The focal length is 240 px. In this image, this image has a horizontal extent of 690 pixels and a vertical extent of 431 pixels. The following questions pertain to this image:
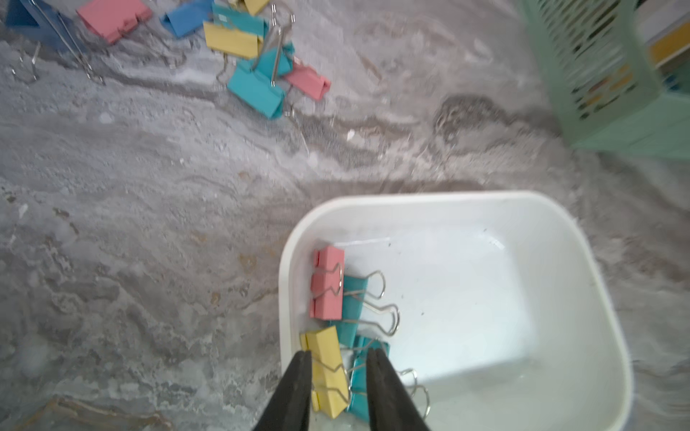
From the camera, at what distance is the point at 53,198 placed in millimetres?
177

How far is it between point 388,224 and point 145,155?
0.679 ft

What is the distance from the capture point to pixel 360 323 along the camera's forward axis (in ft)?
0.640

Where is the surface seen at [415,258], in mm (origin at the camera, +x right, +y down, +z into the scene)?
(71, 33, 224)

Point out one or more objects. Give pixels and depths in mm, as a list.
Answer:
- pink clip (328,284): 173 mm
- yellow clip (326,372): 159 mm

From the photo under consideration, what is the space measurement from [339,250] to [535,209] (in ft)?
0.545

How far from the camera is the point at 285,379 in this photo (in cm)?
7.5

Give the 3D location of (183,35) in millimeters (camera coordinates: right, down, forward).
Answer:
(-152, -169, 236)

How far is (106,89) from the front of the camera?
0.206 meters

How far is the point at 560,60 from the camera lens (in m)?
0.318

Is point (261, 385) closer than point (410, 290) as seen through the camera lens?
Yes

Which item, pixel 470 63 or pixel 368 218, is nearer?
pixel 368 218

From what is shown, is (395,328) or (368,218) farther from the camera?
(395,328)

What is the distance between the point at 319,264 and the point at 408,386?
11.8 centimetres

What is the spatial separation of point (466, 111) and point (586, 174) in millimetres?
182

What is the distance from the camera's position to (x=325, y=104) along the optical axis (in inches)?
9.91

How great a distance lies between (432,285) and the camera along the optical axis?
8.71 inches

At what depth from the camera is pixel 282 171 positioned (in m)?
0.222
